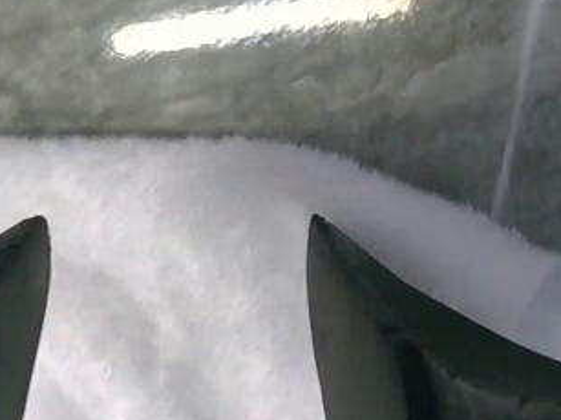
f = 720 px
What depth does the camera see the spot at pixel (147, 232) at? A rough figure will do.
182 mm.
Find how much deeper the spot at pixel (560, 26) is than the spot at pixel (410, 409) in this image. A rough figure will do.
66 mm.
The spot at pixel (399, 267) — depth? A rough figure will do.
152 mm.
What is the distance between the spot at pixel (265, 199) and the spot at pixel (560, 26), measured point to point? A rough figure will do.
71 mm.
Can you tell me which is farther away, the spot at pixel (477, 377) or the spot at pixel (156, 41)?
The spot at pixel (156, 41).
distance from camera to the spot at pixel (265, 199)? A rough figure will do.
167 mm.
